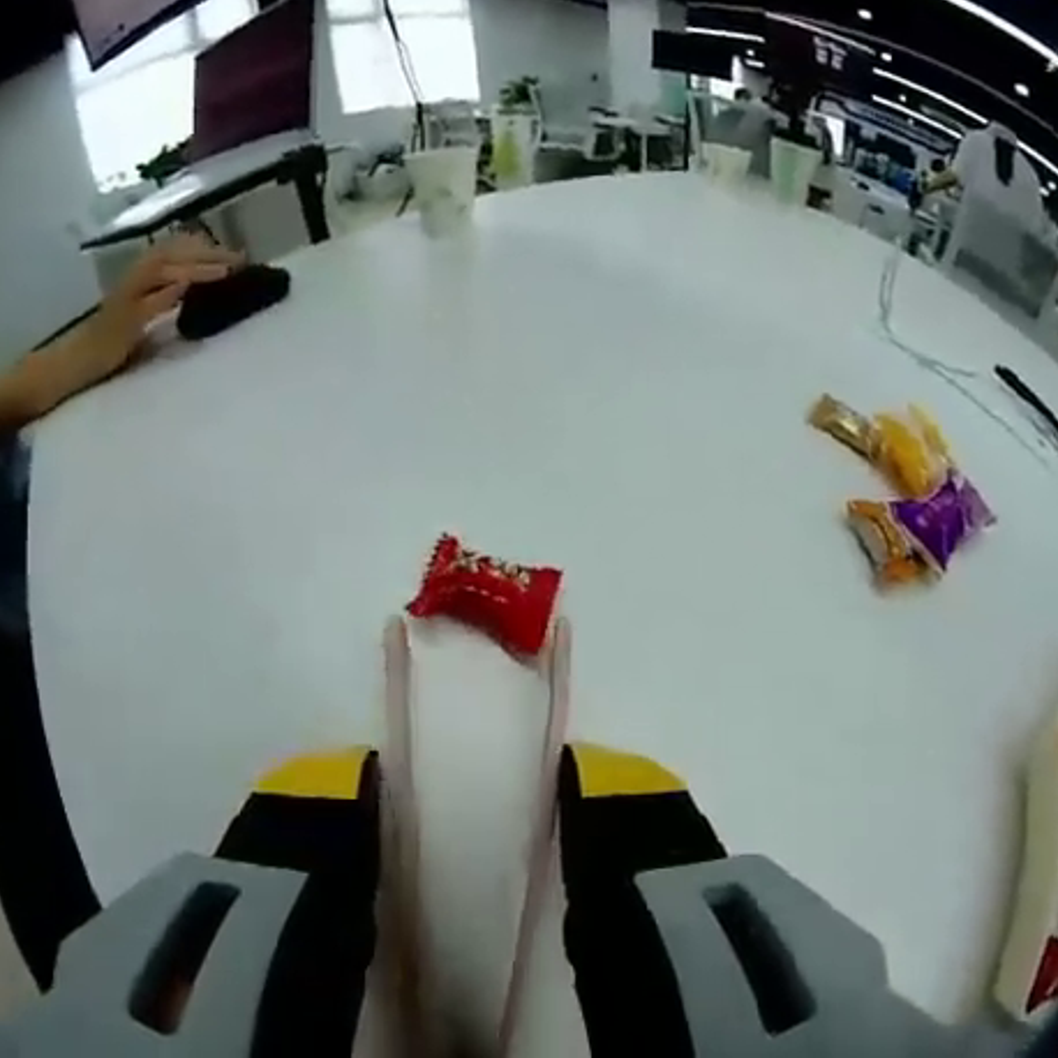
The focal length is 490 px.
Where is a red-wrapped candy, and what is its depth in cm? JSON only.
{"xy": [486, 592], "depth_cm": 14.6}
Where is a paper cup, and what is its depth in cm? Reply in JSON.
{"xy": [442, 181], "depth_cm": 38.5}
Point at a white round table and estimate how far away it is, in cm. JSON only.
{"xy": [647, 389], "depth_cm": 22.7}
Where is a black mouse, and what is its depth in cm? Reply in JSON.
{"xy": [227, 296], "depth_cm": 31.8}
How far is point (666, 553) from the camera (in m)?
0.164
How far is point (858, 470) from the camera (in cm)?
18.2
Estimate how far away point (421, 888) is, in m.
0.102
